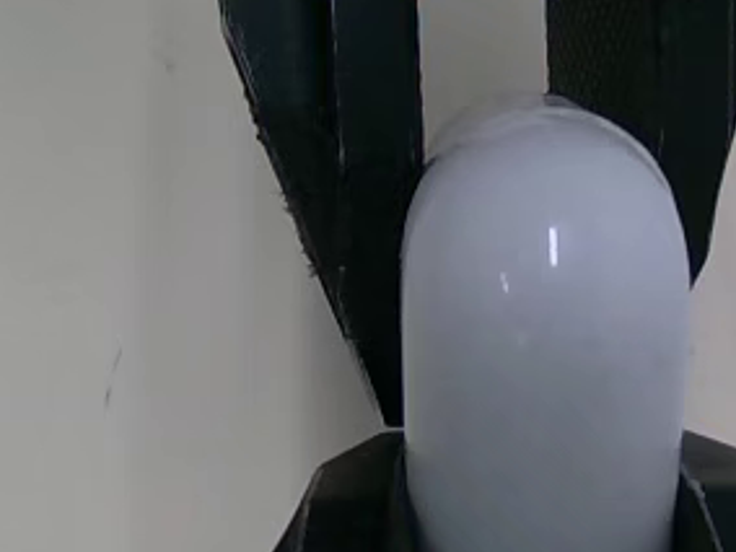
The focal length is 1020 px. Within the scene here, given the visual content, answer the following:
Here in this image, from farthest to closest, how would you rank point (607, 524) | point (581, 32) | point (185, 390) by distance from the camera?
point (185, 390)
point (581, 32)
point (607, 524)

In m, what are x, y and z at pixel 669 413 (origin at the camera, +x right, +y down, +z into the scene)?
(0.022, 0.010, 0.072)

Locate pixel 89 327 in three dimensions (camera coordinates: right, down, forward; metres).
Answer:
(-0.051, 0.010, 0.190)

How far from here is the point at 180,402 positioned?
0.623 feet

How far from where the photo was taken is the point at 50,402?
0.18m

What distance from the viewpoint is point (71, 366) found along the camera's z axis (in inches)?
7.39

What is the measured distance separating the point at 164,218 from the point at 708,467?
0.14 meters

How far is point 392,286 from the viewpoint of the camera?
3.42 inches

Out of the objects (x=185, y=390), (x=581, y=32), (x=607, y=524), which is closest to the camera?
(x=607, y=524)

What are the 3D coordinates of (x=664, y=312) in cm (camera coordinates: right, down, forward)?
(2.1, 0.3, 7.1)

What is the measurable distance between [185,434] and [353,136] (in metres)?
0.12

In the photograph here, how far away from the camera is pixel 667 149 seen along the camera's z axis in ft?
0.29

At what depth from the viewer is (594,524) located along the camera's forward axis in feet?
0.23

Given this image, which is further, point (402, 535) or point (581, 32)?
point (581, 32)

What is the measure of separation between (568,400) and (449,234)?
14mm

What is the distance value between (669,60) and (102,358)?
13.1cm

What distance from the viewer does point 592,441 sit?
2.72 inches

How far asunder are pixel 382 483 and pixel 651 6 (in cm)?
4.7

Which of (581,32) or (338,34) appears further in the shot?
(581,32)

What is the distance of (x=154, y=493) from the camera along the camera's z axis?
0.18 m

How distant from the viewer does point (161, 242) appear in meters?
0.20

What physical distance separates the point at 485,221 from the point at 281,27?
0.075ft
